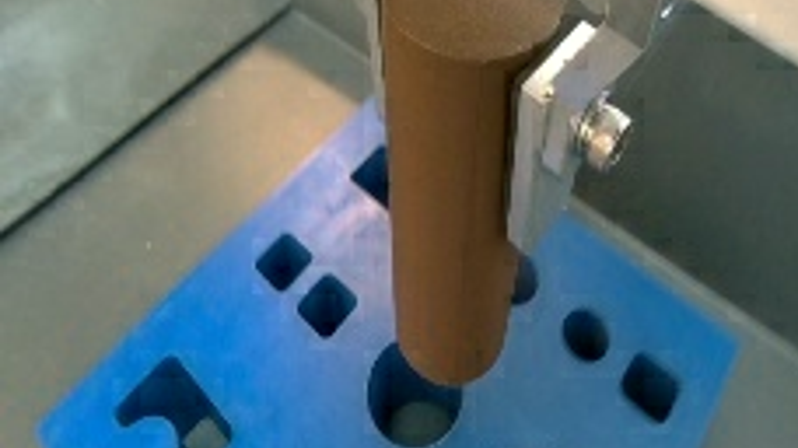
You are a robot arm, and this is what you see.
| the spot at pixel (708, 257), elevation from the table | 0.6 inches |
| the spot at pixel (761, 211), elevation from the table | 1.9 inches |
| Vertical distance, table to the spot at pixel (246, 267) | 1.9 inches |
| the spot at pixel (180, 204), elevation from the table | 0.0 inches |
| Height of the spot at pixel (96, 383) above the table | 2.0 inches |
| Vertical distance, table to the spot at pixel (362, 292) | 2.0 inches |
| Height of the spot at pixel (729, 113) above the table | 3.2 inches |
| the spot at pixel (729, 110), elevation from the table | 3.2 inches |
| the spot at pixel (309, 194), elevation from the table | 2.0 inches |
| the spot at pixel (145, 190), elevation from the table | 0.0 inches |
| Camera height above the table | 10.6 inches |
